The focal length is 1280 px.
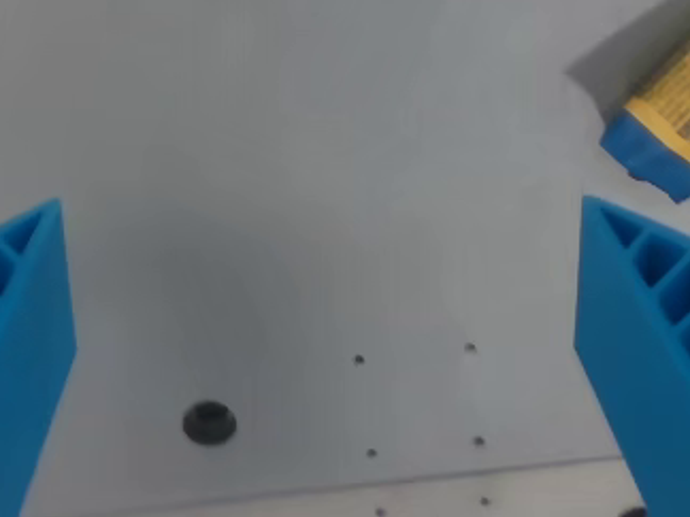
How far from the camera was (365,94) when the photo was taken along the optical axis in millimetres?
381

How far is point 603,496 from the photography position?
17.62 inches

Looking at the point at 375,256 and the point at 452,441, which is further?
the point at 452,441

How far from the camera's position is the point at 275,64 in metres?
0.376

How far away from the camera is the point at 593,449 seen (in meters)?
0.439

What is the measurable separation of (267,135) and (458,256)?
73 mm

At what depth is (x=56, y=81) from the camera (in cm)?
37.5

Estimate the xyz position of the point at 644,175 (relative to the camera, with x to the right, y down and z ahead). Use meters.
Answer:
(0.085, -0.024, 0.369)

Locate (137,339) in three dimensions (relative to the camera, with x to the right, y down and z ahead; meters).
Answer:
(-0.067, 0.026, 0.415)

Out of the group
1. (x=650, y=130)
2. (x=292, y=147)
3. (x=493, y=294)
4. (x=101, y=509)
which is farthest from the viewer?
(x=101, y=509)

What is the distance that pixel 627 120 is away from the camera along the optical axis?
364 mm

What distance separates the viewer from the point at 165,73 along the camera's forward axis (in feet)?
1.232

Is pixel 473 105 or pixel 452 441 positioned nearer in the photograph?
pixel 473 105

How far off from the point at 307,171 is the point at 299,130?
13 mm

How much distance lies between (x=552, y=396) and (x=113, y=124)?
0.555 feet

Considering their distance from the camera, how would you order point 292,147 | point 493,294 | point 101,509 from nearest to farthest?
1. point 292,147
2. point 493,294
3. point 101,509

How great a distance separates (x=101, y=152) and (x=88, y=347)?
0.226 feet

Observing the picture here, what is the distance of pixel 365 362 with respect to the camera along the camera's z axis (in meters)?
0.422

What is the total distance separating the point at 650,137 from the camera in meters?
0.362

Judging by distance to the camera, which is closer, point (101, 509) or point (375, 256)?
point (375, 256)

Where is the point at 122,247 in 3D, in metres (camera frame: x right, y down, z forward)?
(-0.070, -0.003, 0.401)

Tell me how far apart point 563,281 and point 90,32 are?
166mm

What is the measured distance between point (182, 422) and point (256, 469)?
3.1cm
